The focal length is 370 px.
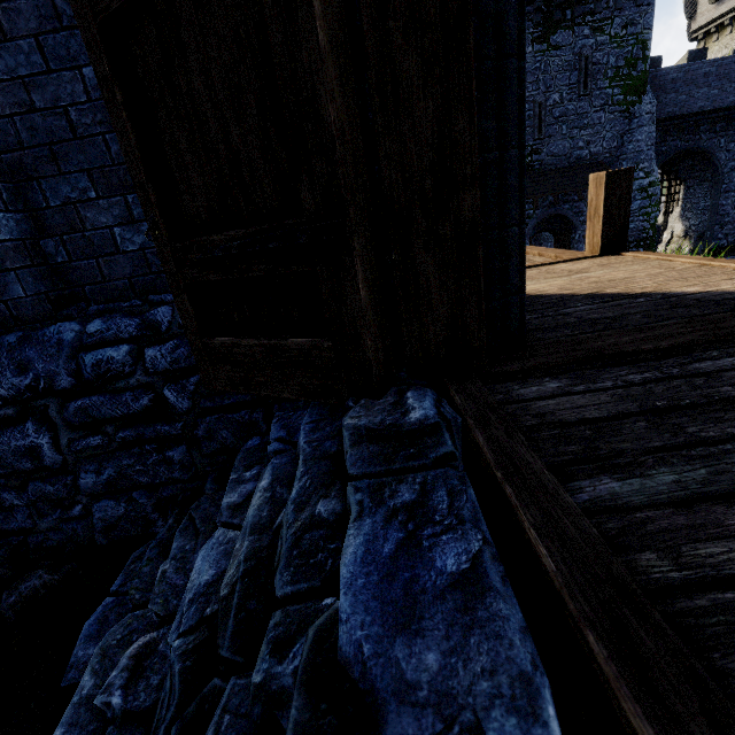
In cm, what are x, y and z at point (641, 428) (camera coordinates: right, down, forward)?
(101, 23, 135)

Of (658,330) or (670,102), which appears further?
(670,102)

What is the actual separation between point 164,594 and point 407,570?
59.9 inches

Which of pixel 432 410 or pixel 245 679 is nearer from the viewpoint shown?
pixel 245 679

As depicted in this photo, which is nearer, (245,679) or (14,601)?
(245,679)

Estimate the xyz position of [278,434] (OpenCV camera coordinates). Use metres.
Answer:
(-0.55, 0.41, 2.26)

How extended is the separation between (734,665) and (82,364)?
3.24 metres

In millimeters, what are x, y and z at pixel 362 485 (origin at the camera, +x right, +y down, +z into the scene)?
(-18, 417, 1302)

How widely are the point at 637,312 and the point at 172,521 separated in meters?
3.46

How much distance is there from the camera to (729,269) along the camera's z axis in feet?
10.5

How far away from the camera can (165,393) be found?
8.27 ft

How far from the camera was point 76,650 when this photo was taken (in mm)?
1971

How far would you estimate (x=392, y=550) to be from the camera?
41.4 inches

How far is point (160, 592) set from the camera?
1854 millimetres

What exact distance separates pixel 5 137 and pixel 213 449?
2533 mm

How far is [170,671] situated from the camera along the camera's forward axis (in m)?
1.37

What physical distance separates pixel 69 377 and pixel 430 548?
2.69 m

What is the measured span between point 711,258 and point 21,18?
564 centimetres

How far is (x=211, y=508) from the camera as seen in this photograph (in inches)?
91.4

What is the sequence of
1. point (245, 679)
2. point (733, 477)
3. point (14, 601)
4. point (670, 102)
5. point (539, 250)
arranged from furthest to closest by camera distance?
point (670, 102)
point (539, 250)
point (14, 601)
point (733, 477)
point (245, 679)

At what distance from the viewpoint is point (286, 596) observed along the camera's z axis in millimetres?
1178

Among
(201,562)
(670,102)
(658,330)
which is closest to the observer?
(201,562)

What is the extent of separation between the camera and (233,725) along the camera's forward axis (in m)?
0.89
